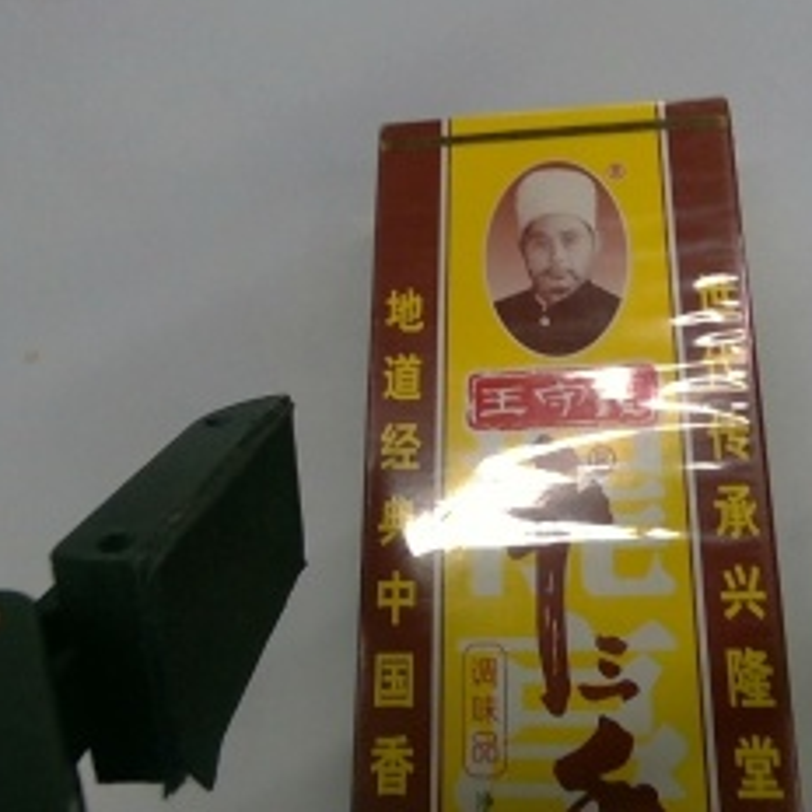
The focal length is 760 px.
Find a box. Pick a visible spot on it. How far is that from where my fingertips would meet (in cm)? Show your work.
Where the fingertips would meet: pixel (573, 442), depth: about 11.4 cm
Box: pixel (575, 684), depth: about 10.2 cm
Ahead = object depth - fingertip depth = 10.2 - 11.4 = -1.2 cm
Right of the fingertips: about -0.1 cm
Down from the fingertips: about 3.2 cm
Distance = sqrt(ahead^2 + right^2 + down^2) = sqrt((-1.2)^2 + (-0.1)^2 + 3.2^2) = 3.4 cm
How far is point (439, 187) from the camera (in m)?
0.126
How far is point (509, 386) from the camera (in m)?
0.115
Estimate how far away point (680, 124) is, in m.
0.125
